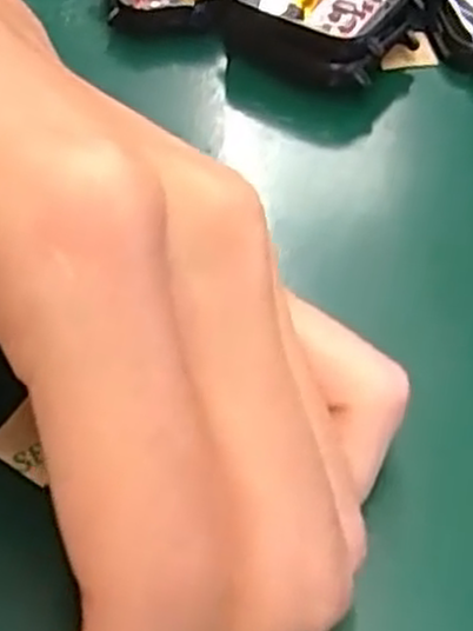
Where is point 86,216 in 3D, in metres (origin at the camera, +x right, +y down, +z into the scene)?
(-0.019, -0.013, 0.114)

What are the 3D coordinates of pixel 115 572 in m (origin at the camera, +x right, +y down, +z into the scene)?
(-0.015, 0.030, 0.113)

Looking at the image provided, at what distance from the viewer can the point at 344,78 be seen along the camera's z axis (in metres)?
0.235

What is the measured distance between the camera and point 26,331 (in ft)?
0.377

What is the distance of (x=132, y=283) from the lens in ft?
0.376

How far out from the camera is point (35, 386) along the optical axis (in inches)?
4.54

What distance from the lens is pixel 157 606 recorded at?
0.114 m

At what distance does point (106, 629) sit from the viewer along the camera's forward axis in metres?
0.115

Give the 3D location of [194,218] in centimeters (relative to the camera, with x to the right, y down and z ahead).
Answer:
(-0.6, -1.4, 12.8)

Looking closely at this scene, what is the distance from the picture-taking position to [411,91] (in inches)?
9.76

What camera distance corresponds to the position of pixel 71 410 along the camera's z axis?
0.369ft

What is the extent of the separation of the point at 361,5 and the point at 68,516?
17.5 centimetres

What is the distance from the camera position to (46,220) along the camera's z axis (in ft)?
0.373
